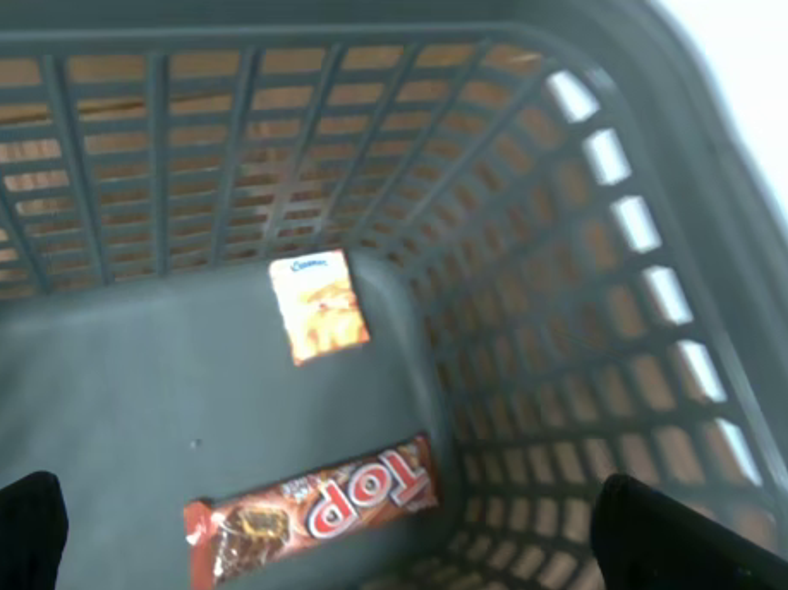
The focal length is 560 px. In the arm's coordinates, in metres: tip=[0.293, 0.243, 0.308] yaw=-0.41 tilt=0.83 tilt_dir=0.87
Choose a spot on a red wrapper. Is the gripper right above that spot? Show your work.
Red wrapper: at (249, 530)
Spot straight below the gripper: (186, 498)
Error right in the image ≈ 0.040 m
Error up in the image ≈ -0.019 m
Image right, in the arm's axes = (cos(yaw), sin(yaw)) = (cos(-0.41), sin(-0.41)) = (0.917, -0.399)
Image up, in the arm's axes = (-sin(yaw), cos(yaw)) = (0.399, 0.917)
Move = error right * image right + error up * image up = 0.040 * (0.917, -0.399) + (-0.019) * (0.399, 0.917) = (0.029, -0.033) m
Target = tip + move = (0.293, 0.243) + (0.029, -0.033) = (0.322, 0.210) m
Length of the move = sqrt(0.029^2 + (-0.033)^2) = 0.044 m
Lined up (within 0.02 m)? 0.044 >= 0.02, so no
